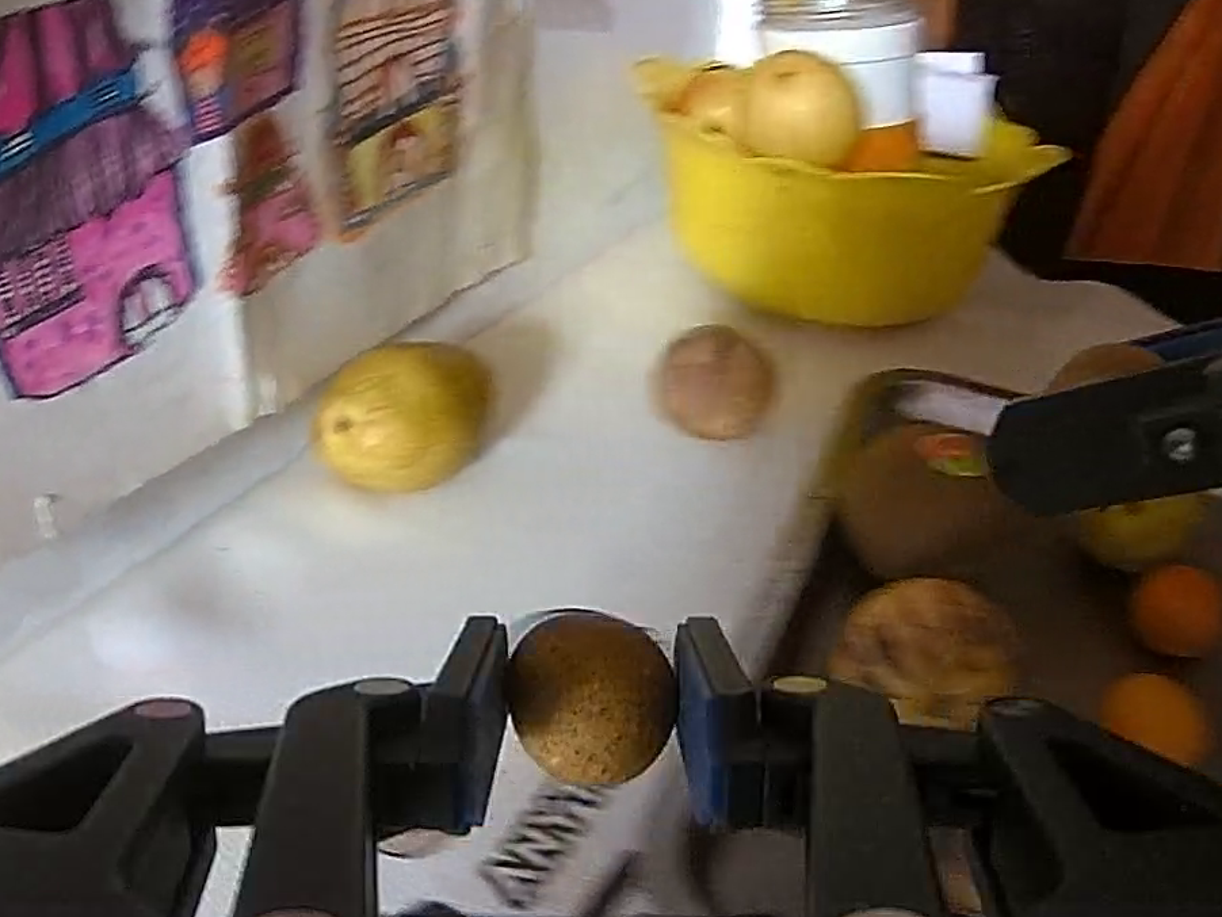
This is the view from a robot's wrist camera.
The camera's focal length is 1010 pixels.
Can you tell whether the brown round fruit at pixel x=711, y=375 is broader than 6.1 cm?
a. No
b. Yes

a

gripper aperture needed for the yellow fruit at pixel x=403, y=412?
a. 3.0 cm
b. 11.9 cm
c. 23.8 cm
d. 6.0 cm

d

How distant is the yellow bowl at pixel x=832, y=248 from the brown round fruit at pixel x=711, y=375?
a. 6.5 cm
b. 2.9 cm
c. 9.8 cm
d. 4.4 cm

c

